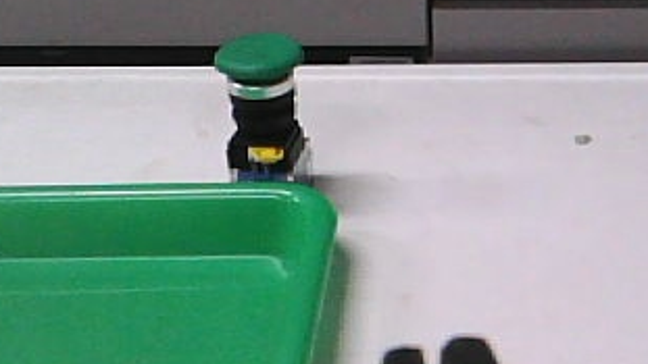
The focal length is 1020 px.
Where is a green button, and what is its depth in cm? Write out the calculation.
Pixel: (265, 57)
Endpoints: (215, 58), (303, 58)
Span in the image = 303 − 215 = 88 px
Real span ≈ 3.7 cm
Depth = focal length × real span / span in the image = 1020 × 3.7 / 88 = 42.9 cm
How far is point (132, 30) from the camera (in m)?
0.611
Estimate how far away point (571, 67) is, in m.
0.596
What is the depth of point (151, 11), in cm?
60.5
